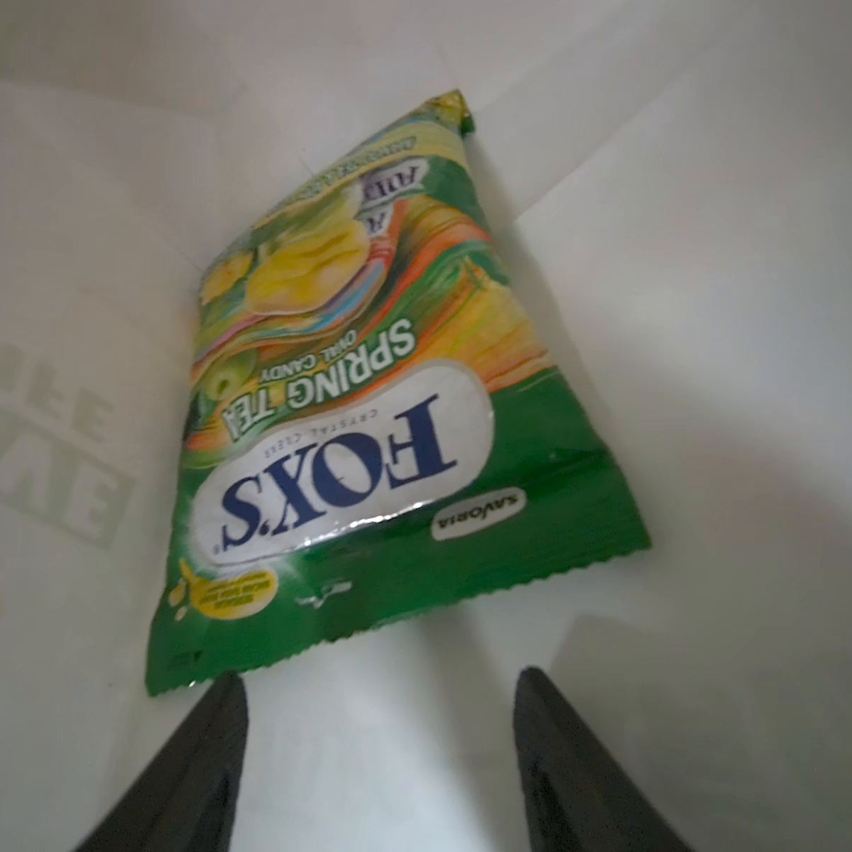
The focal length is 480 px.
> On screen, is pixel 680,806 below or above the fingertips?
Pixel 680,806 appears below the fingertips in the camera image.
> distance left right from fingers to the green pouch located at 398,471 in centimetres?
That's 0.6 cm right.
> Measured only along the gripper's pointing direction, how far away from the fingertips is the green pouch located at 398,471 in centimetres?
The green pouch located at 398,471 is 3.9 cm ahead.
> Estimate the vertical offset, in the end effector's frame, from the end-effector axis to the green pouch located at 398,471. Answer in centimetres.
It's 2.4 cm up in the gripper's frame.
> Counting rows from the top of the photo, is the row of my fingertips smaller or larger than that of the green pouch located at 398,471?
The row number is larger for the fingertips.
